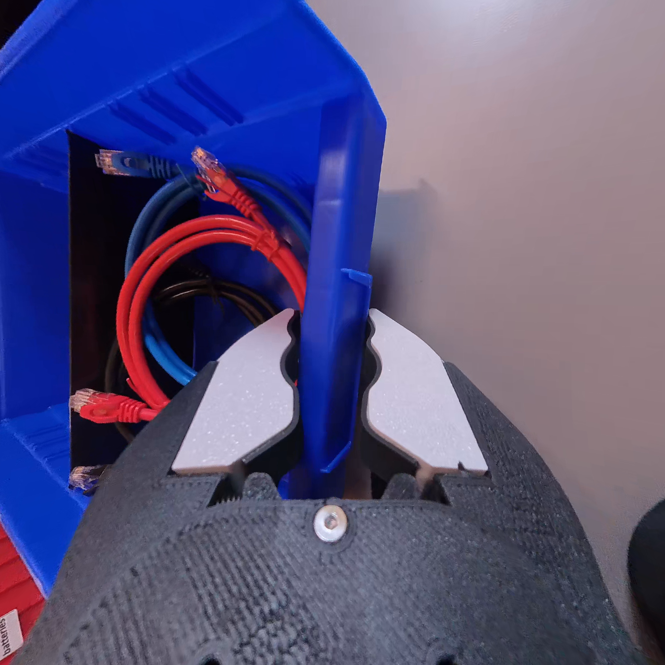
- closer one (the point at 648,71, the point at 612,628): point at 612,628
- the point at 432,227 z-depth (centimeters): 13.0
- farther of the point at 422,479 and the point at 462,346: point at 462,346
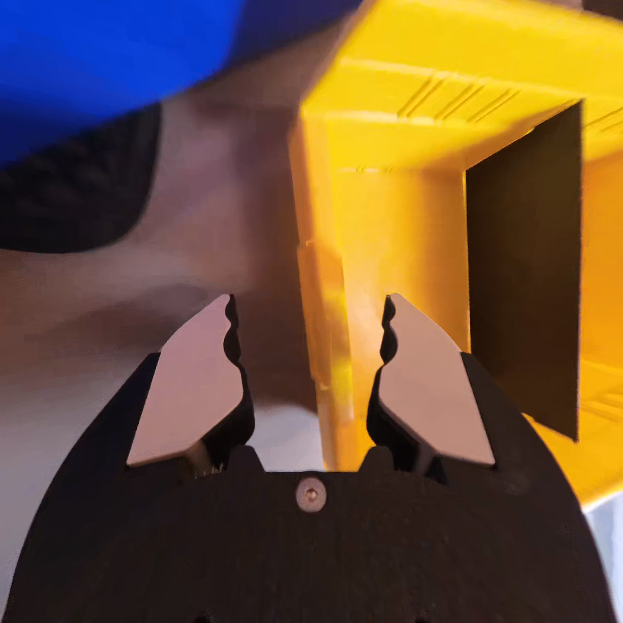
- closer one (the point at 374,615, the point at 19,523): point at 374,615
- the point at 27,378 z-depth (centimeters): 13.9
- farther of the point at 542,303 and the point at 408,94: point at 542,303
